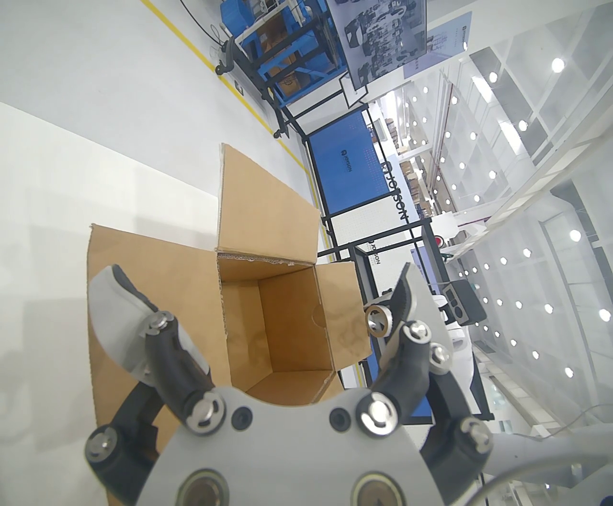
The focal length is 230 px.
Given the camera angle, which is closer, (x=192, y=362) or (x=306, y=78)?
(x=192, y=362)

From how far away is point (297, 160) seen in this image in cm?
319.5

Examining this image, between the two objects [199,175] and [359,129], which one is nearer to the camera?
[199,175]

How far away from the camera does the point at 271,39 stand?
256.6cm

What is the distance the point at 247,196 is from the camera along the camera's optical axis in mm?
294

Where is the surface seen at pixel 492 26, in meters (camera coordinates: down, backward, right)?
(-2.752, -2.363, 2.381)

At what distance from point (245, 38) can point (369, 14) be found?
1413mm

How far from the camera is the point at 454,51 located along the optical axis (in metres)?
2.746

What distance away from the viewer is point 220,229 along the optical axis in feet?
0.827

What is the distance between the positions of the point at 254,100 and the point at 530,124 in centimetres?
377.0

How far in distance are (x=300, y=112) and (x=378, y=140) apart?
1.169 meters

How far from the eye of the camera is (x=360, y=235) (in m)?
3.248

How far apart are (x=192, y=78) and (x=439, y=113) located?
4344 mm

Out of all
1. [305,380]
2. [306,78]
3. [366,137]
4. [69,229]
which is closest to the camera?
[69,229]

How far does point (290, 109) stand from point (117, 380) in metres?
3.689

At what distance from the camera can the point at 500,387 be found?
3954 millimetres

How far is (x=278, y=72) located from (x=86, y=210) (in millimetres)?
2992

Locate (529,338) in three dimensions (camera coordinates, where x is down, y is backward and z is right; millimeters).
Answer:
(1543, -4021, 4488)

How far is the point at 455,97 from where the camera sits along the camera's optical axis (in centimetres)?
378.8

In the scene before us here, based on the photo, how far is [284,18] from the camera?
2.440m

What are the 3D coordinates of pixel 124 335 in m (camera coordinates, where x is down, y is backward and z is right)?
(0.027, -0.077, -0.058)

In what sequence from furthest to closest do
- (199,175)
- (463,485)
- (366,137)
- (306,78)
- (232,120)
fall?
1. (366,137)
2. (306,78)
3. (232,120)
4. (199,175)
5. (463,485)

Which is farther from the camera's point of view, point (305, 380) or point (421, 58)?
point (421, 58)
